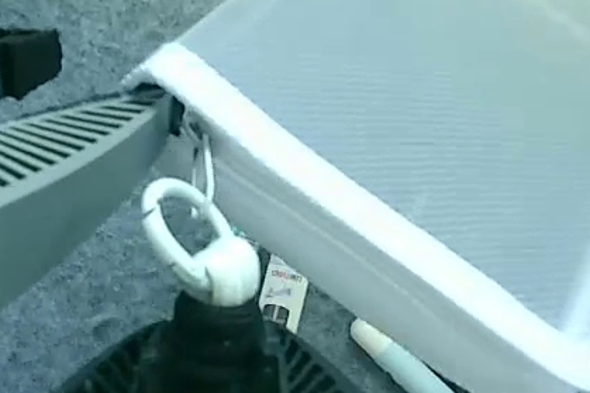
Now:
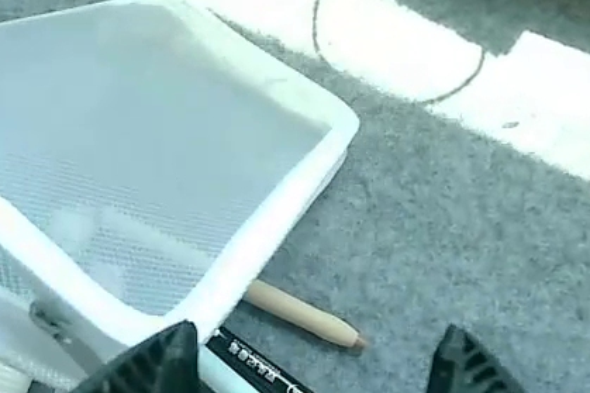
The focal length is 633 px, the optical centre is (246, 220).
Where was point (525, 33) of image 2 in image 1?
out of view
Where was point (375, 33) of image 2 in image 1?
out of view
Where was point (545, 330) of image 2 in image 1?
out of view
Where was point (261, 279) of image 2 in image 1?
hidden
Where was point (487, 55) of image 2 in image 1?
out of view
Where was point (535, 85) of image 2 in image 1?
out of view
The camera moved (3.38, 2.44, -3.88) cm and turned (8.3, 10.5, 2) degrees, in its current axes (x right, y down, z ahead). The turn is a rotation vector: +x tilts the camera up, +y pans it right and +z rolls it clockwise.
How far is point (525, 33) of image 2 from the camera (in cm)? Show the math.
In image 1: out of view, so can't triangulate
Depth by eye ≈ 34.6 cm
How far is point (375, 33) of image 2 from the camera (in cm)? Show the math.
In image 1: out of view, so can't triangulate
Depth by eye ≈ 34.0 cm
